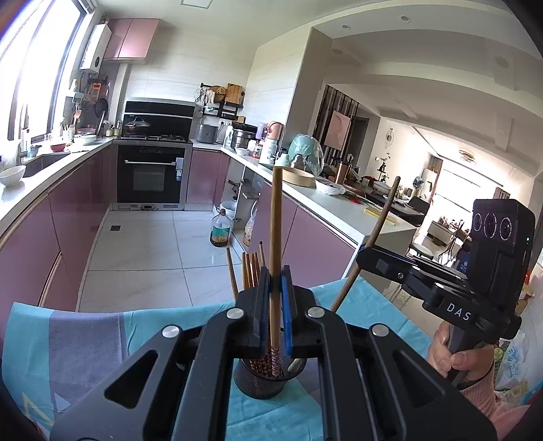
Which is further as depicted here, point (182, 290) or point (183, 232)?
point (183, 232)

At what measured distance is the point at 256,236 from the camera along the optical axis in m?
1.553

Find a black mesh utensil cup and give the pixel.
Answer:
[261, 382]

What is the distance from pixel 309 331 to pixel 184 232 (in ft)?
6.698

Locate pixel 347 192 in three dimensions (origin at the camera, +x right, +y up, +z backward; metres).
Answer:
(0.497, 0.180, -1.338)

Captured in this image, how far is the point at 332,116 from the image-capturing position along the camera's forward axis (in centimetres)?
331.4

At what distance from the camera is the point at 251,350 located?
66 mm

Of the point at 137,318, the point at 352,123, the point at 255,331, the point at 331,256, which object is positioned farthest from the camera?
the point at 352,123

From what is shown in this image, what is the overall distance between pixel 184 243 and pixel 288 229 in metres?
1.063

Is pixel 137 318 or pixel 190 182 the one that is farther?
pixel 190 182

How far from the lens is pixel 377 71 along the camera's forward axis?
187.1 centimetres

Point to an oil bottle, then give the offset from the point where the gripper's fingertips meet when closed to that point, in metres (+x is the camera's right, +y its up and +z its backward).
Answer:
(220, 232), offset (-0.478, -0.086, -1.698)

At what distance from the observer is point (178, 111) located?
2095mm

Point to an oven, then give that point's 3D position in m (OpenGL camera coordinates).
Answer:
(149, 176), at (-1.330, 0.456, -1.934)

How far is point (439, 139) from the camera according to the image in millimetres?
3629

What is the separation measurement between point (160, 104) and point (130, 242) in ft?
5.341

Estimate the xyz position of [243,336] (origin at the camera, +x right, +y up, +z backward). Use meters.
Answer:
(-0.012, -0.045, -0.070)

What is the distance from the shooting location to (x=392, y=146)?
14.260 ft

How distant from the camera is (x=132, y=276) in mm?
1195

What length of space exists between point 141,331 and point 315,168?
1.671 m
